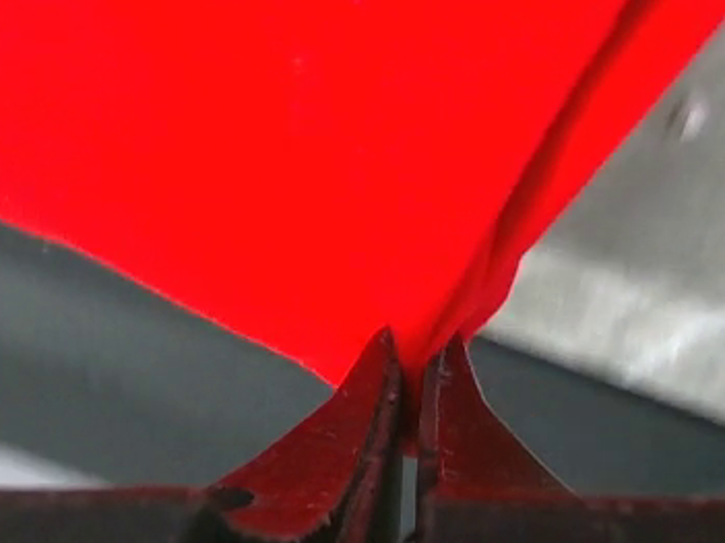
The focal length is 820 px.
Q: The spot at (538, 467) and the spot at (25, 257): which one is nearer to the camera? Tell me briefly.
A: Should be the spot at (538, 467).
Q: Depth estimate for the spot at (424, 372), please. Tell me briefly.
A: Roughly 118 millimeters.
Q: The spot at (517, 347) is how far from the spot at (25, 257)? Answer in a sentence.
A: I get 139 millimeters.
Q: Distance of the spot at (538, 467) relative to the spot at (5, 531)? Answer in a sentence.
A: I get 58 millimeters.
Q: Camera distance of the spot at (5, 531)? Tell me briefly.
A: Depth: 35 millimeters.
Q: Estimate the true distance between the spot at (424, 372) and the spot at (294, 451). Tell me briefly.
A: Best guess: 32 millimeters.
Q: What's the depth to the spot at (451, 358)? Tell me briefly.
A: Around 124 millimeters.
